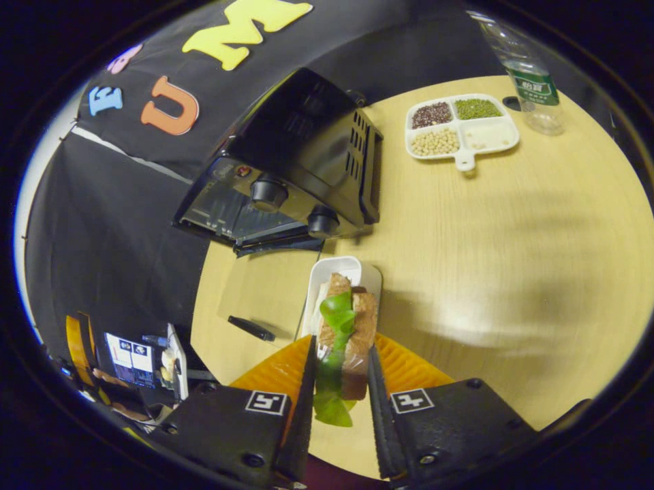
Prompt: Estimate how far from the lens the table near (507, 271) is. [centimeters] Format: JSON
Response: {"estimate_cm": 14.1}

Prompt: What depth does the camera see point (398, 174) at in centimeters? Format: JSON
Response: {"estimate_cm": 27.0}

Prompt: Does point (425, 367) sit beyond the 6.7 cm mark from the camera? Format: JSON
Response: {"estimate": true}

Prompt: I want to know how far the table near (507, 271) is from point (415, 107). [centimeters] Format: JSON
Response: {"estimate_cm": 31.1}

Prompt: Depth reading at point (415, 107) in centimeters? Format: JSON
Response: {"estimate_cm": 27.2}

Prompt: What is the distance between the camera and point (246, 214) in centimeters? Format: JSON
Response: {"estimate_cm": 49.0}

